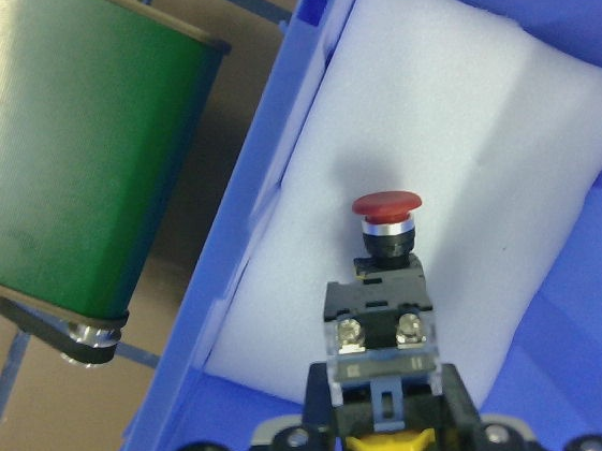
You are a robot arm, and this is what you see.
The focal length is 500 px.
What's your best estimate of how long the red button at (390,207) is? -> Around 0.035 m.
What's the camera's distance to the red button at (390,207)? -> Around 0.263 m.
